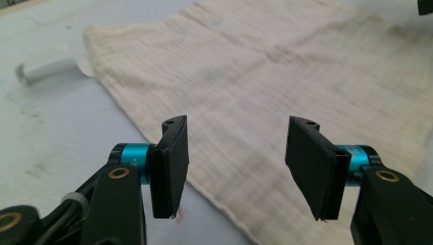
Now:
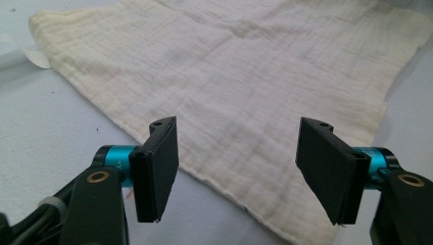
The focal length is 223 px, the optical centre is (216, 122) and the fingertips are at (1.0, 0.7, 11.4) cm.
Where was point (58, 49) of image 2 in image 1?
[102, 61]
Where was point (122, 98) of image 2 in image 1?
[153, 112]
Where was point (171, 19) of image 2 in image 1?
[208, 40]
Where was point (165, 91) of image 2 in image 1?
[195, 110]
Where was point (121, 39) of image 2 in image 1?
[159, 55]
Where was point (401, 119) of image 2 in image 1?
out of view
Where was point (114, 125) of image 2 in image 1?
[145, 139]
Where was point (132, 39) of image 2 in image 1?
[169, 56]
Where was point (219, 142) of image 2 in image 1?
[239, 171]
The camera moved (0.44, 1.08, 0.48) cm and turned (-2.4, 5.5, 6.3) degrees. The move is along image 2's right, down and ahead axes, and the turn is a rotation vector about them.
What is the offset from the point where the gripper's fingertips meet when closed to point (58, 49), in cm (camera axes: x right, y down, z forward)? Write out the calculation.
Same point in image 1: (102, 61)
Lens distortion: small
Without the rotation = (102, 61) rotated by (2.4, -5.5, -6.3) degrees = (65, 62)
Disparity in y = 62 - 49 = 13 px
Pixels from centre = 62 - 122 = -60 px
Depth = (focal length * move down - pixels from centre * move ahead) / disparity = (223 * 1.08 - (-60) * 0.48) / 13 = (240.84 - (-28.8)) / 13 = 269.64 / 13 = 20.7 cm
Right of the camera ≈ -14.9 cm
Down from the camera ≈ -6.9 cm
From the fingertips = (right, down, depth) - fingertips = (-14.9, -6.9, 20.7) - (1.0, 0.7, 11.4) = (-15.9, -7.6, 9.3) cm
If I closed now, would that point be between the fingertips? no
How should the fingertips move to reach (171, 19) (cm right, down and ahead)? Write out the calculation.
Same point in image 1: (208, 40)
Lens distortion: small
Without the rotation = (208, 40) rotated by (2.4, -5.5, -6.3) degrees = (176, 31)
Disparity in y = 31 - 19 = 12 px
Pixels from centre = 31 - 122 = -91 px
Depth = (focal length * move down - pixels from centre * move ahead) / disparity = (223 * 1.08 - (-91) * 0.48) / 12 = (240.84 - (-43.68)) / 12 = 284.52 / 12 = 23.7 cm
Right of the camera = (x - centre x) * depth / focal length = (171 - 216) * 23.7 / 223 = -4.8 cm
Down from the camera = (y - centre y) * depth / focal length = (19 - 122) * 23.7 / 223 = -10.9 cm
From the fingertips = (right, down, depth) - fingertips = (-4.8, -10.9, 23.7) - (1.0, 0.7, 11.4) = (-5.8, -11.6, 12.3) cm
If I closed now, would that point be between the fingertips? no
